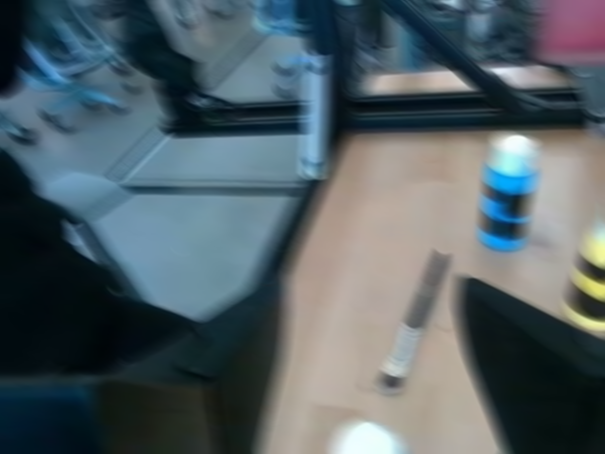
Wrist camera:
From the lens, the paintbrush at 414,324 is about 31 cm away.
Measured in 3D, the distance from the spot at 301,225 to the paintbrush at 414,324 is 17 cm.
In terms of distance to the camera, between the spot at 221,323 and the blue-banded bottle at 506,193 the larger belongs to the blue-banded bottle at 506,193.
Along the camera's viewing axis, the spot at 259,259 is 159 cm out.
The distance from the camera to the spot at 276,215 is 177 cm.
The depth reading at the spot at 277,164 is 207 cm.
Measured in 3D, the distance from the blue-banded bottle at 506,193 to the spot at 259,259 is 133 cm.
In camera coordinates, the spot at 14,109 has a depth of 339 cm.
